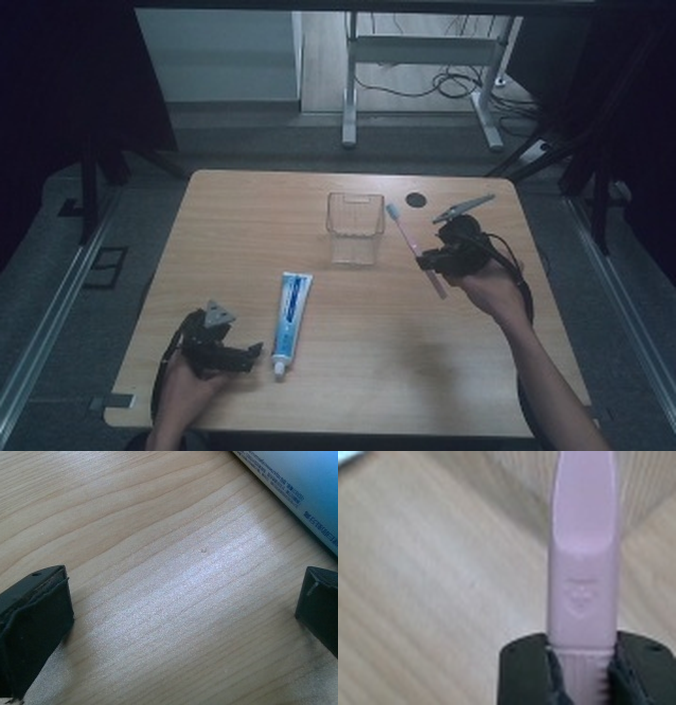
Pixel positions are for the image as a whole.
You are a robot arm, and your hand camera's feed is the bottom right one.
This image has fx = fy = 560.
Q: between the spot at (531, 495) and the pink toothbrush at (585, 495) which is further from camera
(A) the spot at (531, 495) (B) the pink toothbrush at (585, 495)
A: (A) the spot at (531, 495)
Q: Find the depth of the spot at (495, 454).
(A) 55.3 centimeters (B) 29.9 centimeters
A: (B) 29.9 centimeters
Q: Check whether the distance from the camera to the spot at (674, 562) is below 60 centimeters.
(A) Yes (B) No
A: (A) Yes
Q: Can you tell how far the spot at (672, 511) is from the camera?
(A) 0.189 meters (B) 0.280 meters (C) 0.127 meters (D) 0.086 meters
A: (B) 0.280 meters
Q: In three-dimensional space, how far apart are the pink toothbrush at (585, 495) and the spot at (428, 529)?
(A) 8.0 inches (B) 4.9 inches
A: (A) 8.0 inches
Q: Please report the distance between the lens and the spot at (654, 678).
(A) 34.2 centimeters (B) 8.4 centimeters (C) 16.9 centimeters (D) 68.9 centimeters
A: (B) 8.4 centimeters
